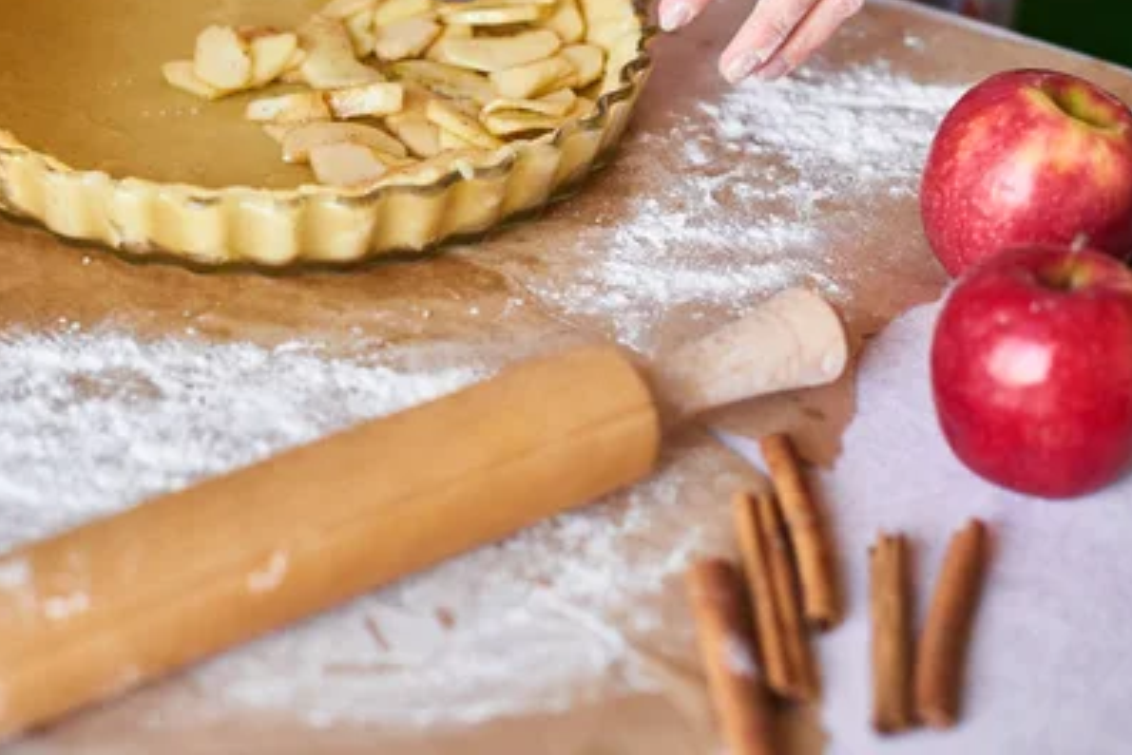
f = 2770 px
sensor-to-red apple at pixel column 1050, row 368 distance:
82.0 cm
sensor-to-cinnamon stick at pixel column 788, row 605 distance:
80.4 cm
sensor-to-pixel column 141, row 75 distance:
100.8 cm
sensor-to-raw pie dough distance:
104.9 cm
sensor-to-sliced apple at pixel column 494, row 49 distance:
101.9 cm
